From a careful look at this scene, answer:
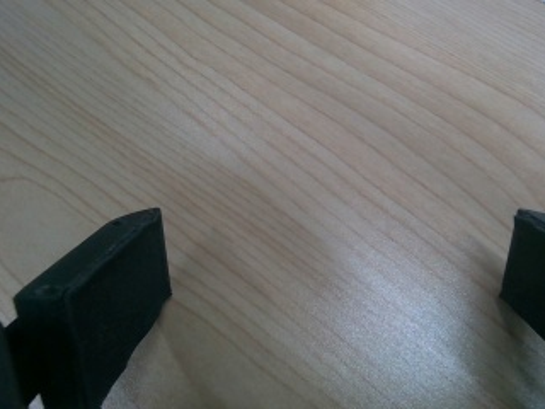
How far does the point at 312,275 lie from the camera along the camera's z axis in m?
0.101

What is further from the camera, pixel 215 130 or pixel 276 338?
pixel 215 130

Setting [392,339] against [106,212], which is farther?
[106,212]

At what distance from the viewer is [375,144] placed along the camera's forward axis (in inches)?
4.67

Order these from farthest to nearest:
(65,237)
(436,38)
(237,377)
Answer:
(436,38)
(65,237)
(237,377)

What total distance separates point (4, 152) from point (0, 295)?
0.049 m

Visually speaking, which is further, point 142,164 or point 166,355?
point 142,164

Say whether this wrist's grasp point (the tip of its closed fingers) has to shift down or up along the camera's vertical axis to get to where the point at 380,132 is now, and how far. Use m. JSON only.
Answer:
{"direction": "up", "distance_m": 0.031}

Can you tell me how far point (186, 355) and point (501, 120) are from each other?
122 millimetres

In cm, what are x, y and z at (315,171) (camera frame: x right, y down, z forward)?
(1.4, -1.0, 11.6)

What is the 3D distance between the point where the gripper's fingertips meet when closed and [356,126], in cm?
3.6

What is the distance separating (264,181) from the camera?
116 millimetres

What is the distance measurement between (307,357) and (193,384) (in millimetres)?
29

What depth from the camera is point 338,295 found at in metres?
0.098

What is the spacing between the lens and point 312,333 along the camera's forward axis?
3.73 inches

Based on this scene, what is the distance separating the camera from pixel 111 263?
0.223 ft

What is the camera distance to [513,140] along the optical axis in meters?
0.115

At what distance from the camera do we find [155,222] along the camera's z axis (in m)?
0.082

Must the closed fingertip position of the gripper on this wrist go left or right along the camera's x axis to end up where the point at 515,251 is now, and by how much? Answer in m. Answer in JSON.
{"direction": "right", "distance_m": 0.036}

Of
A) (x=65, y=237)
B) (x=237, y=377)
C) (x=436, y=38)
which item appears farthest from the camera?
(x=436, y=38)

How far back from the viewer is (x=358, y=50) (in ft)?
0.453

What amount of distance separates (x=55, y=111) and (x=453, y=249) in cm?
13.8

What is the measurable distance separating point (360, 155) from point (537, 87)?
7.2cm

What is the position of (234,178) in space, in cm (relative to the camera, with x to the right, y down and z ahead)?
(-1.2, -0.8, 11.7)

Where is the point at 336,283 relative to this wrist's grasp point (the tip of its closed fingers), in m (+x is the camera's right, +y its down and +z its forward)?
(-0.001, 0.015, -0.012)

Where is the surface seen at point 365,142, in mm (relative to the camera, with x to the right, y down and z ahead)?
(31, -20, 119)

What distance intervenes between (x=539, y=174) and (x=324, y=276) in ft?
0.248
